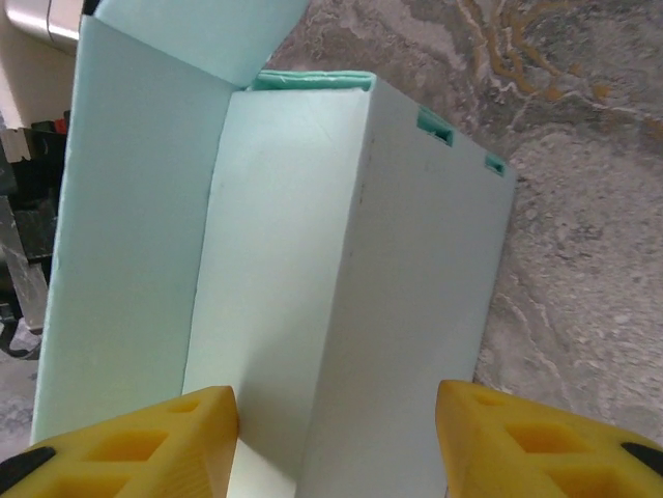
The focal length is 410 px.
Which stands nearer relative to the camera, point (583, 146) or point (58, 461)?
point (58, 461)

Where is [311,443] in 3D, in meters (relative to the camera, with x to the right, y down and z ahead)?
(-0.005, 0.040, 0.084)

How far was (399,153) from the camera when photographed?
0.087 m

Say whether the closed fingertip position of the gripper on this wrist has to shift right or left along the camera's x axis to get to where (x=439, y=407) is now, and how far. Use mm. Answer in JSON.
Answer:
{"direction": "right", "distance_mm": 23}

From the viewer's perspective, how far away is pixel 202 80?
93 mm

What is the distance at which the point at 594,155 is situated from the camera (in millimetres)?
139

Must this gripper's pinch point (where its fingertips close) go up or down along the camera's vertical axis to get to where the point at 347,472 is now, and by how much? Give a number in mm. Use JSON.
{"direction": "down", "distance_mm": 19}

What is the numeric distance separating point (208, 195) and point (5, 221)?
61 millimetres

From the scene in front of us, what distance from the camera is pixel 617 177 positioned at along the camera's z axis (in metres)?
0.134

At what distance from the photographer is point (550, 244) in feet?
0.481

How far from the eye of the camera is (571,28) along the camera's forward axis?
14.6 cm

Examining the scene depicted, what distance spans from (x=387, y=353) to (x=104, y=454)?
0.063m

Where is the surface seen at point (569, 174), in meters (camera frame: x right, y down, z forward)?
(0.085, -0.027, 0.144)

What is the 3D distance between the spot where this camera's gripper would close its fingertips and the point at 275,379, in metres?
0.016

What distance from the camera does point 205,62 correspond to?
0.090m

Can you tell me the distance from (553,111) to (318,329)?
12.7 cm

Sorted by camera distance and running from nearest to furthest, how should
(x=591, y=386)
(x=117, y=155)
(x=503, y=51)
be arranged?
(x=117, y=155), (x=591, y=386), (x=503, y=51)

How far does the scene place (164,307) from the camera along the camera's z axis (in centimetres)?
10.0

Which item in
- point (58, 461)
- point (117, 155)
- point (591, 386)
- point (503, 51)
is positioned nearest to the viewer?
point (58, 461)

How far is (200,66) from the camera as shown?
9.1cm

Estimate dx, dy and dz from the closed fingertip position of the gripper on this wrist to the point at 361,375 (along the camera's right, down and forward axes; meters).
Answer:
(0.005, -0.006, 0.001)

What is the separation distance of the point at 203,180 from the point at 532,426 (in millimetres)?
88

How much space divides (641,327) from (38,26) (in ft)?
0.730

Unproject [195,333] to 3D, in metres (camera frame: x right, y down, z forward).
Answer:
(-0.036, 0.022, 0.105)

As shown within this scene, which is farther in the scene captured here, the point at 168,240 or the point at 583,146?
the point at 583,146

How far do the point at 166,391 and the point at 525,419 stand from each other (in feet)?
0.281

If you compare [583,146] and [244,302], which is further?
[583,146]
